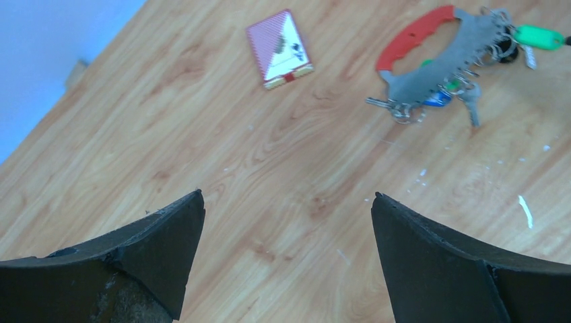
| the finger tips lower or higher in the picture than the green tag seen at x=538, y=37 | lower |
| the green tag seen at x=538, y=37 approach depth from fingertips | 0.232 m |
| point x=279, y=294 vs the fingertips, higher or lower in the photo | lower |
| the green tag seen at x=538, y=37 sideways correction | 0.276 m right |
